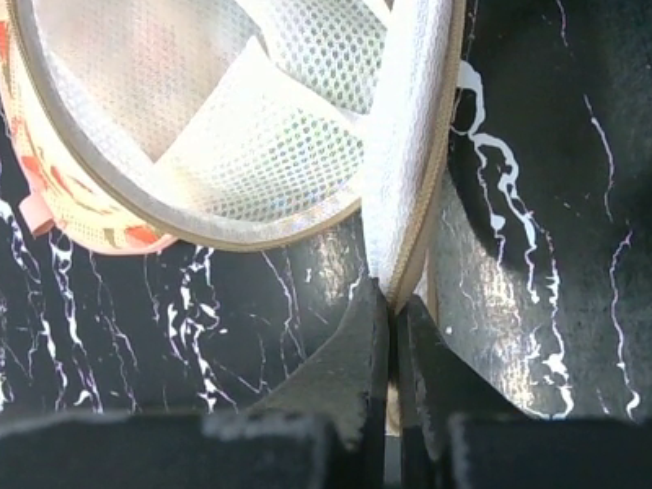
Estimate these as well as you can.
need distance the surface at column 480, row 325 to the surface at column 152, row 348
23.6 cm

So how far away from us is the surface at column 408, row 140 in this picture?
12.8 cm

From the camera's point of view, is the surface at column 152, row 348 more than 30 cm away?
yes

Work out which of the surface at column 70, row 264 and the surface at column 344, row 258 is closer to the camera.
the surface at column 344, row 258

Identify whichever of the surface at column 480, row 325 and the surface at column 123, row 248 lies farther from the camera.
the surface at column 123, row 248

